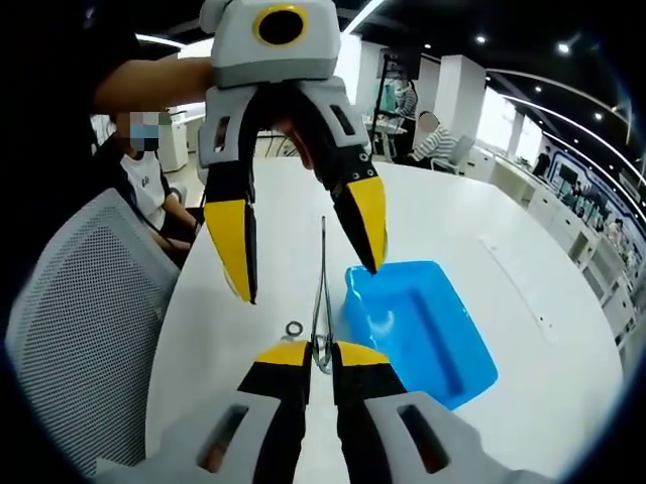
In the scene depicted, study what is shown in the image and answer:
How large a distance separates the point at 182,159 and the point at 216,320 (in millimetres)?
3488

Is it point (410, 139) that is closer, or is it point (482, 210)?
point (482, 210)

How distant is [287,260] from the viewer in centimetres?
29.7

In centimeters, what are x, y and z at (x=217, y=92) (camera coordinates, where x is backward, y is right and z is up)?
(-9.4, -6.6, 9.6)

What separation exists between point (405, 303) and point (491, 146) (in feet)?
17.78

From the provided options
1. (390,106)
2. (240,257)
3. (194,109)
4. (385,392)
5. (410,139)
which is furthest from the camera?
(194,109)

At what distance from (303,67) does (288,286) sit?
0.23 metres

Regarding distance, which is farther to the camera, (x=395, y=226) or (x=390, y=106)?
(x=390, y=106)

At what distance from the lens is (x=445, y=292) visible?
0.21m

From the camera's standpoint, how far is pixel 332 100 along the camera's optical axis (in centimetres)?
11.0

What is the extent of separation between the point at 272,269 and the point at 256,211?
15.9 centimetres

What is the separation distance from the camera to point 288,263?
29.2 centimetres

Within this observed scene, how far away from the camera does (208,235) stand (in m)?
0.32

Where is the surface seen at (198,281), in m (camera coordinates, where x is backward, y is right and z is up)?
(-0.248, -0.169, -0.047)

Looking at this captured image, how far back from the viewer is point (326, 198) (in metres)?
0.45

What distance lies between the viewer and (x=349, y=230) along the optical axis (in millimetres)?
116

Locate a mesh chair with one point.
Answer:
[91,304]

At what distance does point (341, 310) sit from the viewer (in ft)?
0.79
